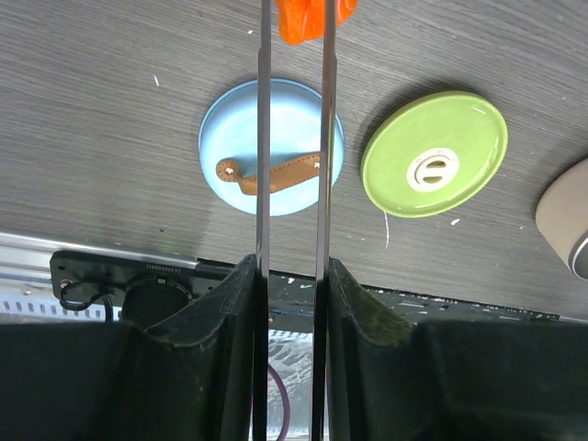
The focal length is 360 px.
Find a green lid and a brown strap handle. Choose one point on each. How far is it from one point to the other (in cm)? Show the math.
Green lid: pixel (437, 151), depth ~ 28.3 cm
Brown strap handle: pixel (300, 169), depth ~ 25.9 cm
Difference in the image plane ~ 11.0 cm
Depth difference = 28.3 - 25.9 = 2.4 cm
Total distance = sqrt(difference in the image plane**2 + depth difference**2) = sqrt(11.0**2 + 2.4**2) = 11.3 cm
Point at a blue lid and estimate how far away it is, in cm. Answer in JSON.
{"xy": [227, 135], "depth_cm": 24.2}
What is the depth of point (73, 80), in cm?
23.0
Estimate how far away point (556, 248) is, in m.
0.332
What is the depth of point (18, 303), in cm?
37.7
